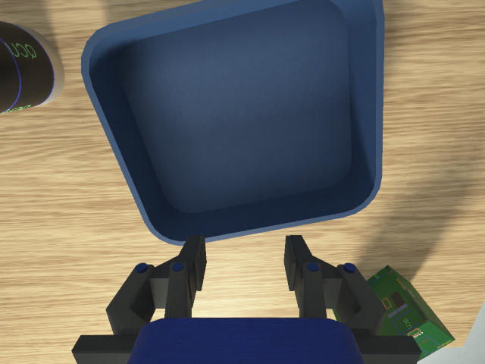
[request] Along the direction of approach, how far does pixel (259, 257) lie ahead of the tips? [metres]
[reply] Pixel (259, 257) is 0.148 m ahead.
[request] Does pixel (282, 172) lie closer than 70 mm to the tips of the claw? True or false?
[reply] False
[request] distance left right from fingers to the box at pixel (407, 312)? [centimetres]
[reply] About 17.8 cm to the right.
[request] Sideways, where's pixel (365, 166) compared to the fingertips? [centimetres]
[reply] It comes to 11.2 cm to the right.
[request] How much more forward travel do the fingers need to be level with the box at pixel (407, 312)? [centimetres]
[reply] That'd be 8.9 cm.
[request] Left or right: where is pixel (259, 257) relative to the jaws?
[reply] From what I can see, right.
